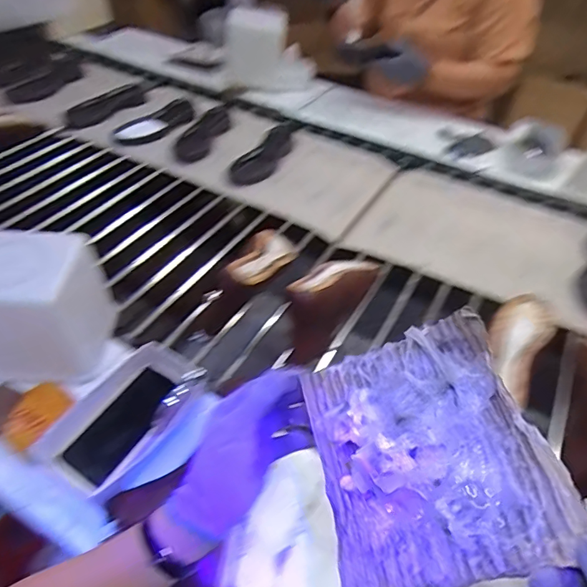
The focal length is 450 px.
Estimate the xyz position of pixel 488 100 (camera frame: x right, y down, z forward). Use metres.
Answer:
(0.606, -0.600, 1.403)

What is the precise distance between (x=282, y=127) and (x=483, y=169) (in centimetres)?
54.2

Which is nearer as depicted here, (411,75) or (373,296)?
(373,296)

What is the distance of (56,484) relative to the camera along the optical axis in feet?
1.765

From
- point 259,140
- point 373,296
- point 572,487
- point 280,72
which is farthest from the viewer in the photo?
point 280,72

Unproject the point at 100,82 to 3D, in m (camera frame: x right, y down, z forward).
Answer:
(-0.616, -0.674, 1.458)

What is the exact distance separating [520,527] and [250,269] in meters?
0.549

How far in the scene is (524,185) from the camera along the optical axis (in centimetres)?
108.2

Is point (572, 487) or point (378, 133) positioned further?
point (378, 133)

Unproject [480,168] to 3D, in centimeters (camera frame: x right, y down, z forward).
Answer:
(46.7, -31.1, 112.5)

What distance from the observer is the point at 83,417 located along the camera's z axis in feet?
1.888

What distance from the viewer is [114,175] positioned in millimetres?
1095

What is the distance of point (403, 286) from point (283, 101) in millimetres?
793

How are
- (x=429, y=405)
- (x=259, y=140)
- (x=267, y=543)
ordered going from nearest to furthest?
(x=429, y=405)
(x=267, y=543)
(x=259, y=140)

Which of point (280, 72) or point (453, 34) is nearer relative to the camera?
point (453, 34)

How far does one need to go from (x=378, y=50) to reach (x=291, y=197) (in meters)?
0.502

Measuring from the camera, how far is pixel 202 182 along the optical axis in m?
1.057

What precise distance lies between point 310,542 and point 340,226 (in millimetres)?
645

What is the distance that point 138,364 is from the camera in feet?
2.061

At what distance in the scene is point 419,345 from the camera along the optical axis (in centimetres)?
34.4

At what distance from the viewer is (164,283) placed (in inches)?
33.76

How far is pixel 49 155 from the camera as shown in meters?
1.166

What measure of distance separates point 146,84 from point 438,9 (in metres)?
0.895
